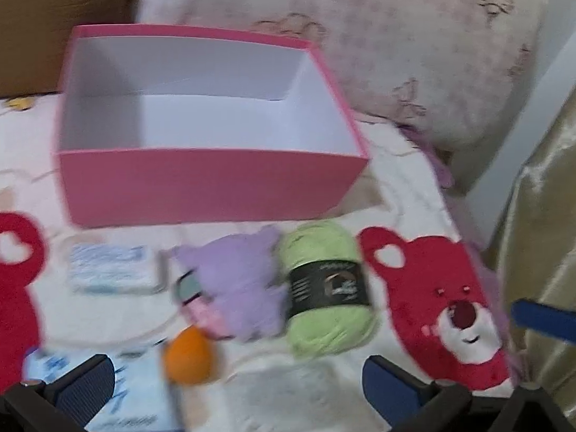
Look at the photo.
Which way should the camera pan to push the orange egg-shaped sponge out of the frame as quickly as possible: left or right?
Right.

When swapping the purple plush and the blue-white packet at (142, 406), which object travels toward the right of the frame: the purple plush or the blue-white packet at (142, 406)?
The blue-white packet.

